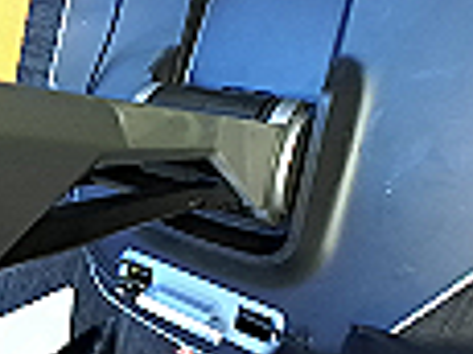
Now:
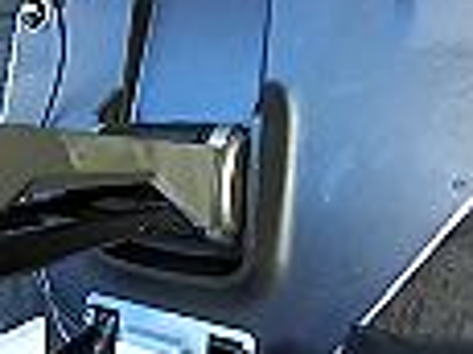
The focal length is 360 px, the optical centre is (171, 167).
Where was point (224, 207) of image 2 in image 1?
[277, 189]
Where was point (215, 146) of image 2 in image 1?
[278, 123]
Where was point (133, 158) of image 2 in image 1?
[194, 134]
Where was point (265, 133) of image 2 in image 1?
[332, 114]
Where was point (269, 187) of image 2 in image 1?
[326, 171]
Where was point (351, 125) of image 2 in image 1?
[431, 116]
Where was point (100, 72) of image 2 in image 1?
[158, 25]
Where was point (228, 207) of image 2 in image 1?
[281, 190]
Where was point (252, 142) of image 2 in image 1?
[316, 121]
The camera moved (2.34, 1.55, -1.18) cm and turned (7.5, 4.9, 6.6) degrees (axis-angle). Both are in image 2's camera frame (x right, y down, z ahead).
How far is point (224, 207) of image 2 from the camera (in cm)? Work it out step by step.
In image 1: (277, 189)
Lens distortion: small
With the camera's turn undone = (277, 189) rotated by (-7.5, -4.9, -6.6) degrees = (250, 225)
Shift in x = 250 − 224 = 26 px
Pixels from centre = 250 − 171 = 79 px
Depth = (focal length × move right − pixels from centre × move ahead) ÷ shift = (360 × 2.34 − 79 × (-1.18)) ÷ 26 = (842.4 − (-93.22)) ÷ 26 = 935.62 ÷ 26 = 36.0 cm
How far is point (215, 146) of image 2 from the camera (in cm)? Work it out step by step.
In image 1: (278, 123)
Lens distortion: small
With the camera's turn undone = (278, 123) rotated by (-7.5, -4.9, -6.6) degrees = (242, 161)
Shift in x = 242 − 215 = 27 px
Pixels from centre = 242 − 171 = 71 px
Depth = (focal length × move right − pixels from centre × move ahead) ÷ shift = (360 × 2.34 − 71 × (-1.18)) ÷ 27 = (842.4 − (-83.78)) ÷ 27 = 926.18 ÷ 27 = 34.3 cm
